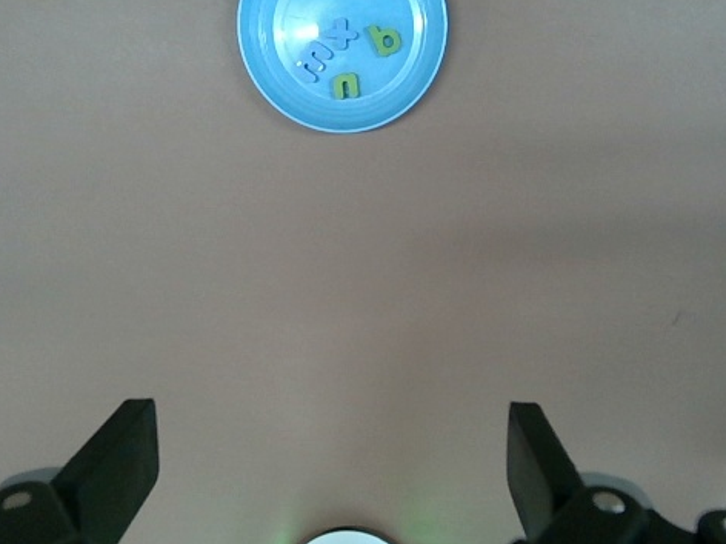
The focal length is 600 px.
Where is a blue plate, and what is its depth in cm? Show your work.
Location: (342, 8)
Opposite edges: (239, 24), (446, 24)
Apparent size = 446 - 239 = 207 px
Actual size ≈ 19.8 cm
Depth = focal length × actual size / apparent size = 600 × 19.8 / 207 = 57.4 cm
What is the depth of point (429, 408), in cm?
67.7
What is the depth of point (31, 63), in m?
0.60
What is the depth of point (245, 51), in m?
0.57
